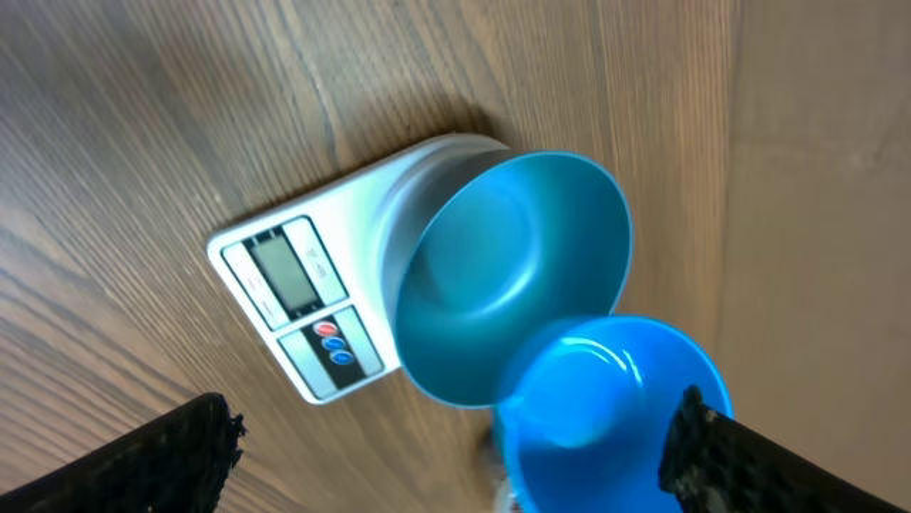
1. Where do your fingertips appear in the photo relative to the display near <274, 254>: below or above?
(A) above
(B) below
(B)
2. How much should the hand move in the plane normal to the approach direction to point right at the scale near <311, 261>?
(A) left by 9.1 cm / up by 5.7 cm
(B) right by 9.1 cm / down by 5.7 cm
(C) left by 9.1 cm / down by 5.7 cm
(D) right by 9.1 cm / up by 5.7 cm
(C)
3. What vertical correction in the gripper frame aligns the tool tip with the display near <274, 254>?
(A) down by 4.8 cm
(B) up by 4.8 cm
(A)
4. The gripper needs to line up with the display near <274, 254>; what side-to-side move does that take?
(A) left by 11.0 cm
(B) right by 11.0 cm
(A)
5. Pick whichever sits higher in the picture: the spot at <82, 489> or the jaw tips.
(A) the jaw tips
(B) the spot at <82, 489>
(A)
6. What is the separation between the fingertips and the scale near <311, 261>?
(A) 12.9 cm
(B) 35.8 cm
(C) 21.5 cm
(C)
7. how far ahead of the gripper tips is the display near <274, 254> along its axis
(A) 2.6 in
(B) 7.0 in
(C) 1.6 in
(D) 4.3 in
(B)
